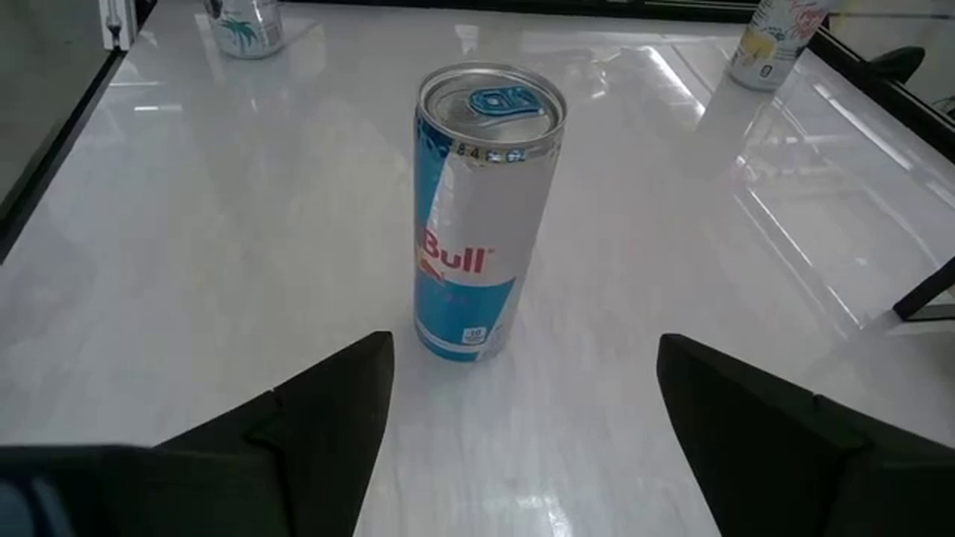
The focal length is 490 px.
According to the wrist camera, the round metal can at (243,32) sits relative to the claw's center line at 10.2 centimeters up.
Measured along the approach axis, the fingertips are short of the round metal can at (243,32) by 34.9 centimeters.
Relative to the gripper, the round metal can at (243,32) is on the left.
